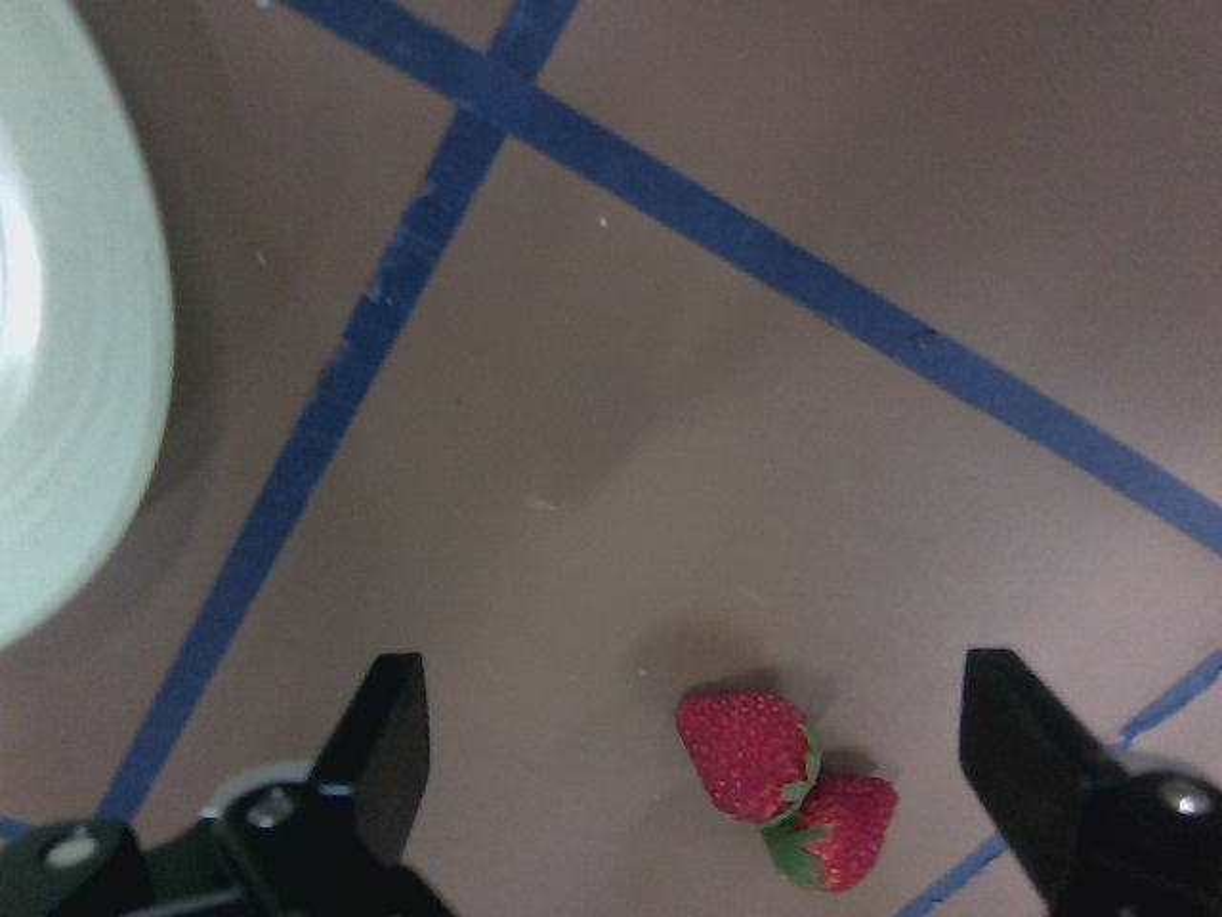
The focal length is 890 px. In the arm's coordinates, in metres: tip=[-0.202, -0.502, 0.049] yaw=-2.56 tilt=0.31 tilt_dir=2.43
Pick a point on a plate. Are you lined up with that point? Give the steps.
Plate: pixel (86, 310)
Going straight down, the gripper lands at: (659, 512)
Gap right in the image ≈ -0.103 m
Gap up in the image ≈ 0.060 m
Image right, in the arm's axes = (cos(yaw), sin(yaw)) = (cos(-2.56), sin(-2.56)) = (-0.836, -0.549)
Image up, in the arm's axes = (-sin(yaw), cos(yaw)) = (0.549, -0.836)
Move = gap right × image right + gap up × image up = -0.103 × (-0.836, -0.549) + 0.060 × (0.549, -0.836) = (0.119, 0.006) m
New position = tip + move = (-0.202, -0.502) + (0.119, 0.006) = (-0.083, -0.496) m
Distance to move = √(0.119² + 0.006²) = 0.119 m
Lined up (within 0.02 m)? 0.119 ≥ 0.02, so no
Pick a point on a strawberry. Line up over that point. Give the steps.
Strawberry: pixel (753, 746)
Going straight down, the gripper lands at: (659, 512)
Gap right in the image ≈ 0.020 m
Gap up in the image ≈ -0.056 m
Image right, in the arm's axes = (cos(yaw), sin(yaw)) = (cos(-2.56), sin(-2.56)) = (-0.836, -0.549)
Image up, in the arm's axes = (-sin(yaw), cos(yaw)) = (0.549, -0.836)
Move = gap right × image right + gap up × image up = 0.020 × (-0.836, -0.549) + (-0.056) × (0.549, -0.836) = (-0.047, 0.036) m
New position = tip + move = (-0.202, -0.502) + (-0.047, 0.036) = (-0.249, -0.466) m
Distance to move = √((-0.047)² + 0.036²) = 0.059 m
Lined up already (within 0.02 m)? 0.059 ≥ 0.02, so no
